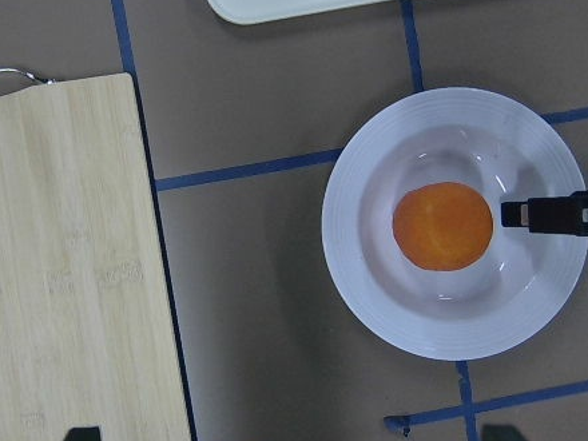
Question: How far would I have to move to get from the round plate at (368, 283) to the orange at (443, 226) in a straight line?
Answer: Around 8.0 centimetres.

